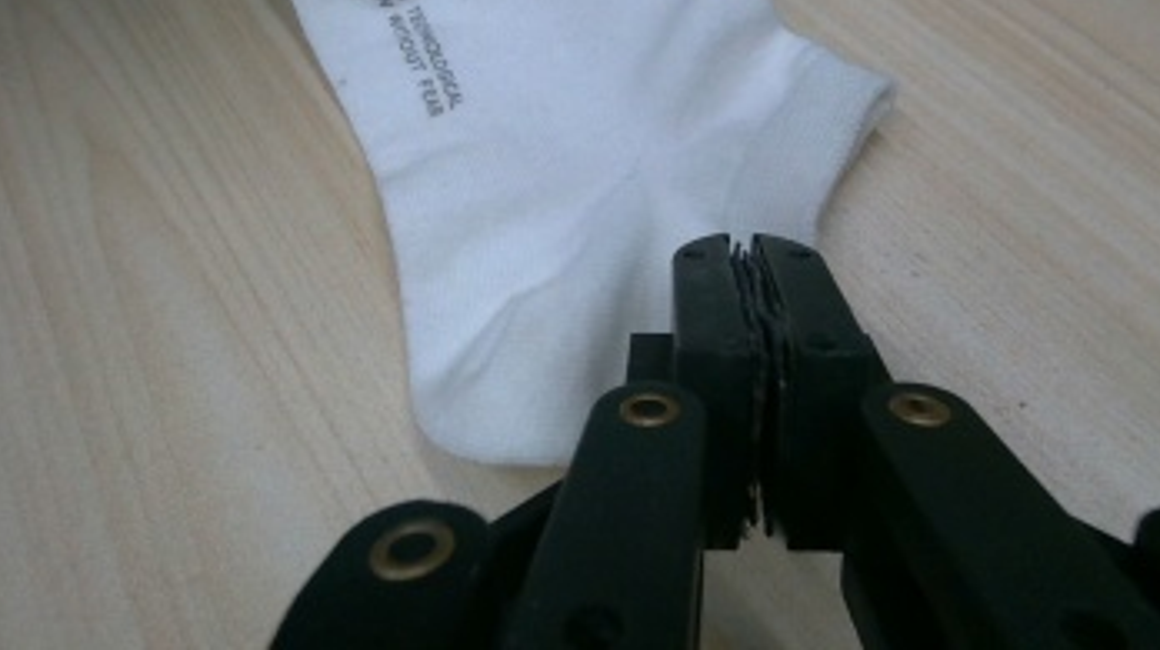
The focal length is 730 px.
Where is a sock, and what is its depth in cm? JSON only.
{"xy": [595, 108], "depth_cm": 12.3}
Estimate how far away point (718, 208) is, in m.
0.107
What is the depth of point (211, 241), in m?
0.131
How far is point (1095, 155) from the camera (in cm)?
12.9
